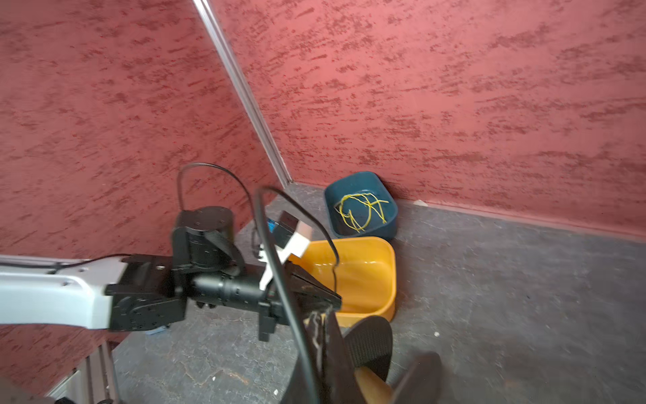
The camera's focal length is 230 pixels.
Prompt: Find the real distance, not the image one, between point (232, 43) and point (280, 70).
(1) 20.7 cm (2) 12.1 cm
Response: (1)

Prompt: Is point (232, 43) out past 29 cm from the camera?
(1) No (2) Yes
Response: (2)

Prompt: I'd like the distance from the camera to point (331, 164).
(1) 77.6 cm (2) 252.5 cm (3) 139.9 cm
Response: (1)

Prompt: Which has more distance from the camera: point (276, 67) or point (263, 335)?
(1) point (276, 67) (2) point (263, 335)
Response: (1)

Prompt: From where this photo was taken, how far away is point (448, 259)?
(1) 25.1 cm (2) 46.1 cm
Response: (2)

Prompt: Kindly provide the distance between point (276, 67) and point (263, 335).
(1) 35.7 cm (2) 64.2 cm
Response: (2)

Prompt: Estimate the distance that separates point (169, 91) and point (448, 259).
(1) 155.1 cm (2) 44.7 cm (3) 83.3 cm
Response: (3)

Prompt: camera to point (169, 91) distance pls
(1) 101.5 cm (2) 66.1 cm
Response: (2)

